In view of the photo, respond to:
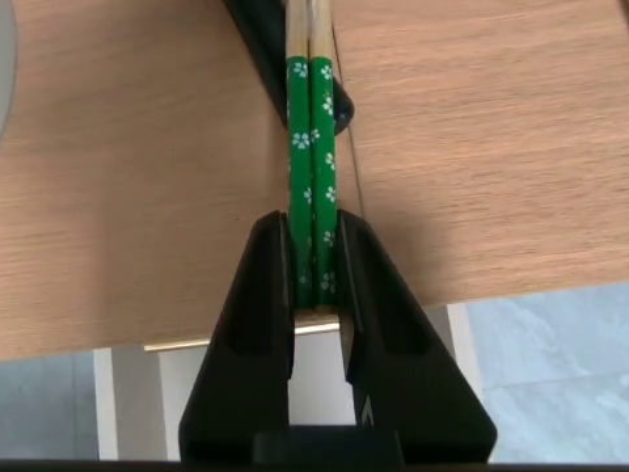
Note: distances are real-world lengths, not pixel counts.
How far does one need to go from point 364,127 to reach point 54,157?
0.349ft

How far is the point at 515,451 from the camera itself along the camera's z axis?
2.944 feet

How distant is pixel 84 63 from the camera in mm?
145

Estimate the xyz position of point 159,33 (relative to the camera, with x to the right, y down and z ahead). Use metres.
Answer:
(-0.056, -0.073, 0.149)

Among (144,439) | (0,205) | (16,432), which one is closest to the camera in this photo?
(0,205)

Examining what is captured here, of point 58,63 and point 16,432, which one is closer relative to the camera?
point 58,63

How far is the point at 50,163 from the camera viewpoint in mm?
140

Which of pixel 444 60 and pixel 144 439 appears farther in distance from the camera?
pixel 144 439

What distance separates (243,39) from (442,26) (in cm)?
6.9

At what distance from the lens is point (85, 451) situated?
0.833 meters

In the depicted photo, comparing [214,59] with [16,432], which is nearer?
[214,59]

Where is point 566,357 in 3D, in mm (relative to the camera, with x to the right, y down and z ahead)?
(493, 238, 881)

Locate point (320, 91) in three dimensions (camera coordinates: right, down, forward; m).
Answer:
(0.002, -0.044, 0.131)

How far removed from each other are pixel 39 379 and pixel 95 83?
35.78 inches

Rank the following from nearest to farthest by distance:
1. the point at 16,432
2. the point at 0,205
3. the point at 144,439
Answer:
the point at 0,205 < the point at 144,439 < the point at 16,432

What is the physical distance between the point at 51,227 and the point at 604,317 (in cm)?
99.0

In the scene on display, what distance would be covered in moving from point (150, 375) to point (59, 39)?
17.08 inches

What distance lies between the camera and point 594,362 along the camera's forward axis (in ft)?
2.894

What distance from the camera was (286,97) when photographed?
0.468 feet

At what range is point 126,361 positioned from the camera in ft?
1.460

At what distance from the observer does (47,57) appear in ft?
0.471

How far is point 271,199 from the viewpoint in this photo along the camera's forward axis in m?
0.141

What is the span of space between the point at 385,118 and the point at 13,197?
129mm
